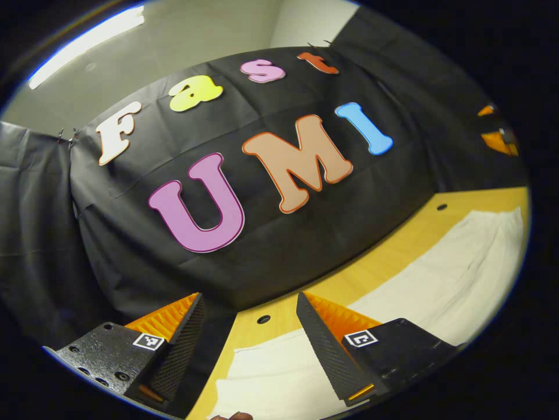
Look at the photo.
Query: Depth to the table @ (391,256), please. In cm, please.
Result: The camera is 57.3 centimeters from the table @ (391,256).
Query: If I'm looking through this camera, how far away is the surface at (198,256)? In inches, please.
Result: About 23.9 inches.
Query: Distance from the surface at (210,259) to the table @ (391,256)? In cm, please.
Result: Just about 65.6 centimeters.
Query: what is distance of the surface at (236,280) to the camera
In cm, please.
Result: It's roughly 63.2 centimeters from the lens.
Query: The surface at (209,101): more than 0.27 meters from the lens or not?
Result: yes
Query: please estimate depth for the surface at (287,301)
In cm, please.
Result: It's 65.7 centimeters away.
